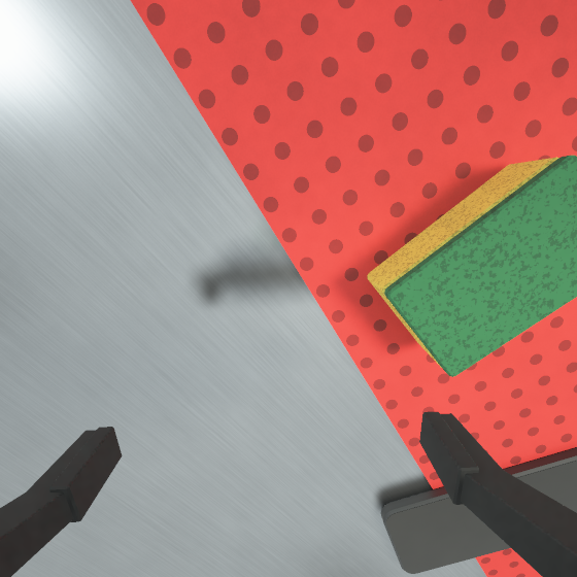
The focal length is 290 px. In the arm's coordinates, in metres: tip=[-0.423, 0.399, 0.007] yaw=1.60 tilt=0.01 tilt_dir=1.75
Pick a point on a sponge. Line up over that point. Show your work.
Sponge: at (488, 264)
Spot straight below the gripper: (274, 333)
Offset right in the image ≈ 0.098 m
Offset up in the image ≈ 0.047 m
Image right, in the arm's axes = (cos(yaw), sin(yaw)) = (cos(1.60), sin(1.60)) = (-0.029, 1.000)
Image up, in the arm's axes = (-sin(yaw), cos(yaw)) = (-1.000, -0.029)
Move = offset right * image right + offset up * image up = 0.098 * (-0.029, 1.000) + 0.047 * (-1.000, -0.029) = (-0.050, 0.097) m
Goal = tip + move = (-0.423, 0.399) + (-0.050, 0.097) = (-0.473, 0.496) m
Length of the move = sqrt((-0.050)^2 + 0.097^2) = 0.109 m
Lined up already (within 0.02 m)? 0.109 >= 0.02, so no
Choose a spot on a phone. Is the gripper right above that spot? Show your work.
Phone: at (456, 530)
Spot straight below the gripper: (274, 333)
Offset right in the image ≈ 0.128 m
Offset up in the image ≈ -0.167 m
Image right, in the arm's axes = (cos(yaw), sin(yaw)) = (cos(1.60), sin(1.60)) = (-0.029, 1.000)
Image up, in the arm's axes = (-sin(yaw), cos(yaw)) = (-1.000, -0.029)
Move = offset right * image right + offset up * image up = 0.128 * (-0.029, 1.000) + (-0.167) * (-1.000, -0.029) = (0.163, 0.133) m
Goal = tip + move = (-0.423, 0.399) + (0.163, 0.133) = (-0.260, 0.532) m
Length of the move = sqrt(0.163^2 + 0.133^2) = 0.210 m
Lined up (within 0.02 m)? 0.210 >= 0.02, so no
